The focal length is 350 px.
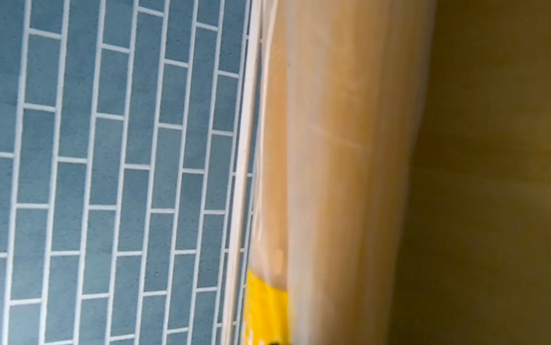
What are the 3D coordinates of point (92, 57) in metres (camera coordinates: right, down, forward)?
(-0.250, -0.150, 0.503)

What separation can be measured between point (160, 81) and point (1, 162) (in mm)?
219

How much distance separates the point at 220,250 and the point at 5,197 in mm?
299

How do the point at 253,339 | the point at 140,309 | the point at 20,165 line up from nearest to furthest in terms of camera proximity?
1. the point at 253,339
2. the point at 20,165
3. the point at 140,309

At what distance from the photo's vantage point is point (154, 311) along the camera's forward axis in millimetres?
585

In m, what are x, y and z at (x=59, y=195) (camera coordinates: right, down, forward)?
(-0.294, 0.028, 0.514)

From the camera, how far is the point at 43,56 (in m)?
0.484

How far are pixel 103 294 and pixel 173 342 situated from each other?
0.444 feet

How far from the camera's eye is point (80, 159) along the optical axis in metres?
0.516

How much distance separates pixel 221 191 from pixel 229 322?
8.01 inches

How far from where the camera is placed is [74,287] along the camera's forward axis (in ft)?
1.766

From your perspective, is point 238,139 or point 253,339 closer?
point 253,339

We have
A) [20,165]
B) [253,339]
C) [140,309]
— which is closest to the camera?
[253,339]

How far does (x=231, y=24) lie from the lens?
1.846 feet

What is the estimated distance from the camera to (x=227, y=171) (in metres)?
0.595

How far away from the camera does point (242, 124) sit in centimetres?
53.9

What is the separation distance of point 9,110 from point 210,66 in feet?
0.870

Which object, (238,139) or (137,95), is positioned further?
(238,139)

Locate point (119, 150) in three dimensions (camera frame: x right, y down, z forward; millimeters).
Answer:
(-224, -31, 533)

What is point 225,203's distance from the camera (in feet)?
1.975

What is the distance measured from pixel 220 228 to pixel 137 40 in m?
0.300

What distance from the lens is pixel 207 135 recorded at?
57.5cm

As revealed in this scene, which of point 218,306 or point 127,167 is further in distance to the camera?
point 218,306
